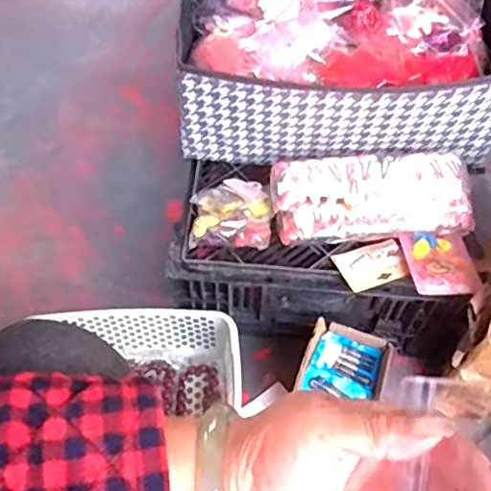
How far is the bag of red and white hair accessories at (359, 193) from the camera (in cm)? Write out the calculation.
Edge pixels: (272, 203), (469, 191)
Actual size: about 23.7 cm
Size in pixels = sqrt((469 - 272)^2 + (203 - 191)^2) = 197 px
Focal length: about 590 px
Depth = focal length * actual size / size in pixels = 590 * 23.7 / 197 = 71.0 cm
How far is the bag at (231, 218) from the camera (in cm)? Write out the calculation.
Edge pixels: (195, 214), (273, 214)
Actual size: about 9.5 cm
Size in pixels = 273 - 195 = 78 px
Depth = focal length * actual size / size in pixels = 590 * 9.5 / 78 = 71.9 cm
